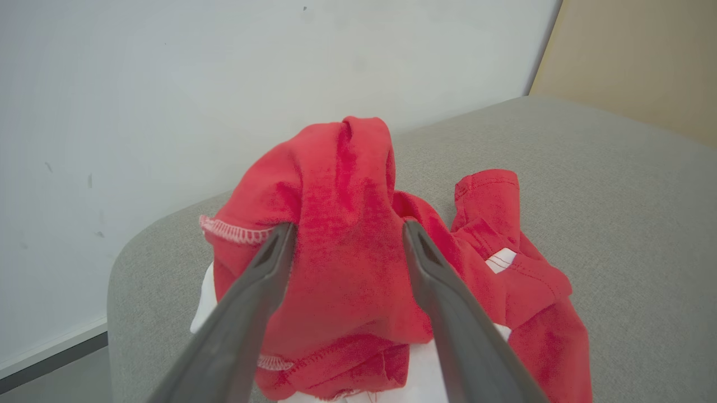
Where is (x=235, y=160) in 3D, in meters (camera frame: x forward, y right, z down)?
(0.484, -0.220, -0.107)

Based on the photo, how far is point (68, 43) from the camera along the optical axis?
0.964 ft

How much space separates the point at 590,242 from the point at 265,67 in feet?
1.573

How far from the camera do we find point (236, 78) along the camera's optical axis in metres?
0.410

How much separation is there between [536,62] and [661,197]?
0.614 m

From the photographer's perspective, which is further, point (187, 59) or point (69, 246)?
point (69, 246)

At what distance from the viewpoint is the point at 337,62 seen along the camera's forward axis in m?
0.475

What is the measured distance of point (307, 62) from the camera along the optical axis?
450 millimetres

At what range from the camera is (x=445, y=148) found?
0.391 meters

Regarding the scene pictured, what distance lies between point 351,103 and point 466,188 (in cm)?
33.9

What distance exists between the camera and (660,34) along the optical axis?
1.773 ft

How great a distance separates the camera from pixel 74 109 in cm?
33.1

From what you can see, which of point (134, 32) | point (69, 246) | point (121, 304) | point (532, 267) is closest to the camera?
point (532, 267)

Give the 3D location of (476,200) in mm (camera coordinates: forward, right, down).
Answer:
(277, 116, -21)

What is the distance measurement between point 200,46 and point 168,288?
0.328 metres

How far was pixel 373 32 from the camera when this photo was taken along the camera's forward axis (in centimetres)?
47.3

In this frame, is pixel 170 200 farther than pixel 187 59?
Yes
